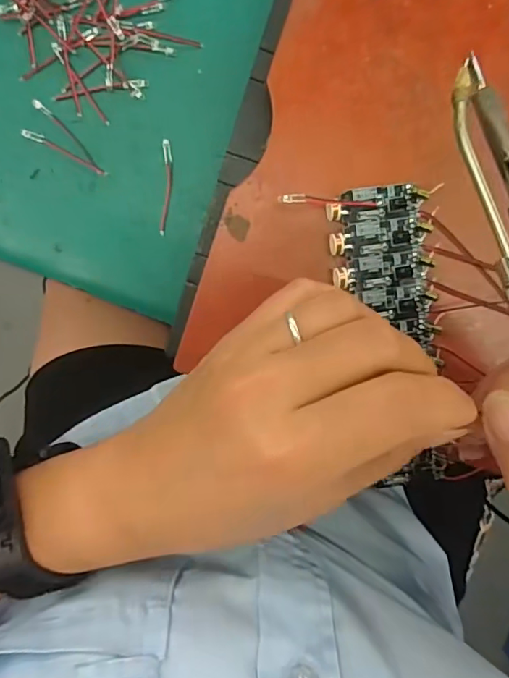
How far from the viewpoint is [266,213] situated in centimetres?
24.0

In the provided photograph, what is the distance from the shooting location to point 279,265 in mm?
246

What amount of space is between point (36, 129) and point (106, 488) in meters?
0.188

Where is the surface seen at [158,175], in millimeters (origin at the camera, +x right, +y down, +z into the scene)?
(-51, -88, 268)

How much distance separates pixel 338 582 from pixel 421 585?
0.512 feet

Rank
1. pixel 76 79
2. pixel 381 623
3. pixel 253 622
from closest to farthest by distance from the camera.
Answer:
pixel 253 622 → pixel 381 623 → pixel 76 79

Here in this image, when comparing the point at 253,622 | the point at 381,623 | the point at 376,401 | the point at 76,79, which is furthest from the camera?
the point at 76,79

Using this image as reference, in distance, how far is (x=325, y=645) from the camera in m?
0.214

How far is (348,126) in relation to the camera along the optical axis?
235 millimetres

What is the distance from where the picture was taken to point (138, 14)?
0.255 meters

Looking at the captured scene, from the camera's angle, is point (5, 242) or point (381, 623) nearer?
point (381, 623)

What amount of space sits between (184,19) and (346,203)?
0.435 feet

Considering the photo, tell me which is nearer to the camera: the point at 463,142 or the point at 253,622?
the point at 463,142

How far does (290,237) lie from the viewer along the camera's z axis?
243 mm

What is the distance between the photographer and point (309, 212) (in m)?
0.241

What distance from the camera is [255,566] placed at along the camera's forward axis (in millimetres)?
234

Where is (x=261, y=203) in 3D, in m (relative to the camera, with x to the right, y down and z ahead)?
(0.003, -0.064, 0.239)

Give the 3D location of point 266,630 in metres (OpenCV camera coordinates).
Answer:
(0.005, 0.114, 0.212)

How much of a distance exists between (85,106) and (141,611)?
0.240 metres

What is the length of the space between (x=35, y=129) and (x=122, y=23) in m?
0.072

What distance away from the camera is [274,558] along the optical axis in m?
0.241

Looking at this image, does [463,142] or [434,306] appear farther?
[434,306]
